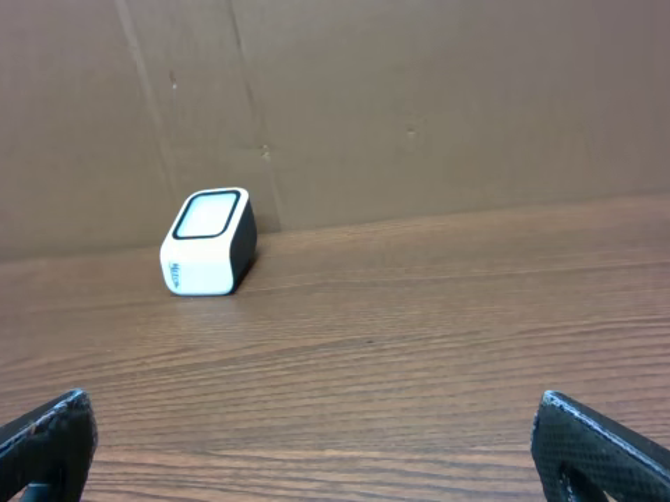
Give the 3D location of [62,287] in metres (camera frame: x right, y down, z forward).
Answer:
(-0.372, 0.050, 0.594)

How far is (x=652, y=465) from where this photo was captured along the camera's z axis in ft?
0.216

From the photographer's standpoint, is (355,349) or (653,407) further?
(355,349)

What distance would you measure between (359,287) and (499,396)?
0.633ft

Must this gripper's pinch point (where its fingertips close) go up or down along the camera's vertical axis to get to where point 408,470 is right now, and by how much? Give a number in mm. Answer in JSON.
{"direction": "down", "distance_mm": 101}

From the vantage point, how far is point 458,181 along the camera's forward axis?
596 mm

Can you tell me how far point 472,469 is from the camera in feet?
0.906

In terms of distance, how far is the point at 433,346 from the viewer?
1.249 ft

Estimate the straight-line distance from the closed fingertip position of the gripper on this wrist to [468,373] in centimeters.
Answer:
28.1

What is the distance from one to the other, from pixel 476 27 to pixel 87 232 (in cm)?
62.2

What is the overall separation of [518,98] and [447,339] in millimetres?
325

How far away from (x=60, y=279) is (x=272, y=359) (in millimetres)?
410

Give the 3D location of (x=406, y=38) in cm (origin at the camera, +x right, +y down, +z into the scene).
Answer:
(8.3, -24.7, 52.8)

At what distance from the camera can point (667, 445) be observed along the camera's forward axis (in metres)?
0.274

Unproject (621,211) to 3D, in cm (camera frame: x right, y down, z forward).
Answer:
(33.5, -4.7, 54.5)

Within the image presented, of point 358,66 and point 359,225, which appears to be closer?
point 358,66

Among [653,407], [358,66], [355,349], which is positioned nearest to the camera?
[653,407]

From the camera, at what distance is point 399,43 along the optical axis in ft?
1.741

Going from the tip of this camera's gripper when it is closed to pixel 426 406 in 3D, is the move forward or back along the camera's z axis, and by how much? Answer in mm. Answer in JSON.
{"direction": "forward", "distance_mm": 230}

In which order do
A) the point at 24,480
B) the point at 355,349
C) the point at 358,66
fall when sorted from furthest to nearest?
1. the point at 358,66
2. the point at 355,349
3. the point at 24,480

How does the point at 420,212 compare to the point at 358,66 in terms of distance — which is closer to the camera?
the point at 358,66

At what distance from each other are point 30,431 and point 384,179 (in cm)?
55.9

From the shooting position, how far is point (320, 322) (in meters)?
0.435

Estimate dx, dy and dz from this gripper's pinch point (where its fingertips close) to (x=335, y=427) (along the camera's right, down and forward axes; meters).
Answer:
(0.005, 0.090, 0.225)

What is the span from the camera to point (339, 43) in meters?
0.537

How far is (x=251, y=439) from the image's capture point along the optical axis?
12.58 inches

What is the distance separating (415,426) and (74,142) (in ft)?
1.972
